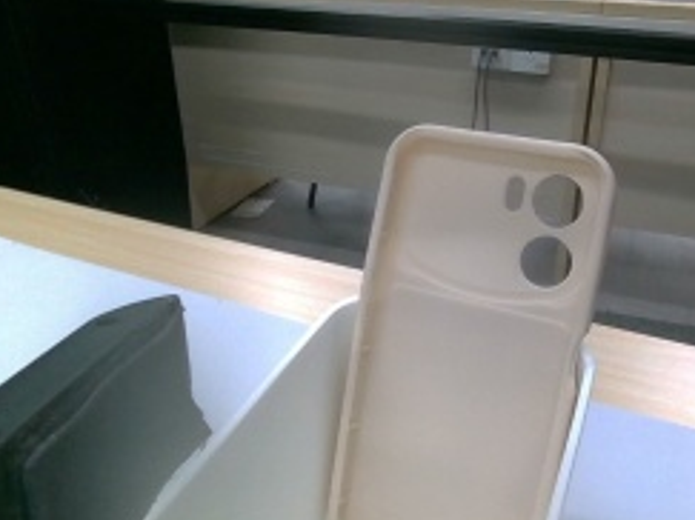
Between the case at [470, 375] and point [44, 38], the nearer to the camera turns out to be the case at [470, 375].
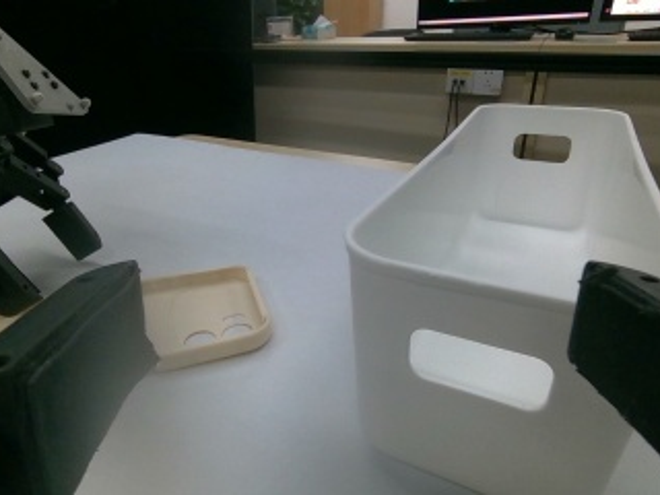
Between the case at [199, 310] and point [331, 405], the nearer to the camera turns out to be point [331, 405].
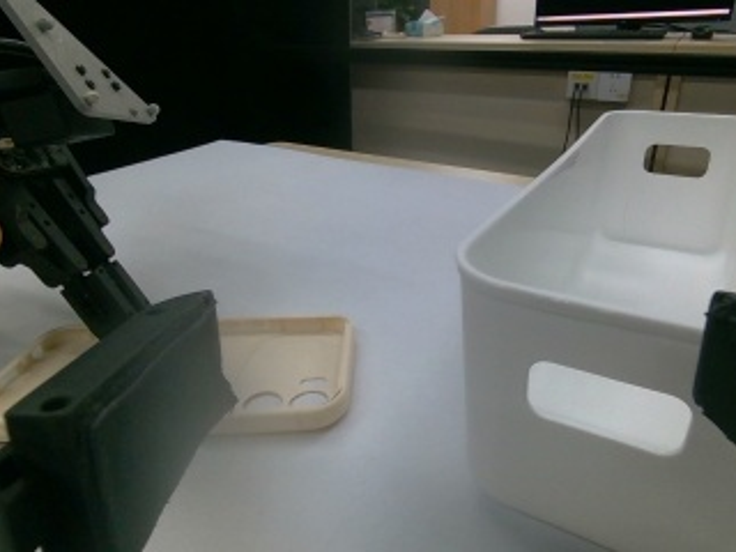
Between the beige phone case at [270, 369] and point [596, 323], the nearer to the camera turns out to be point [596, 323].
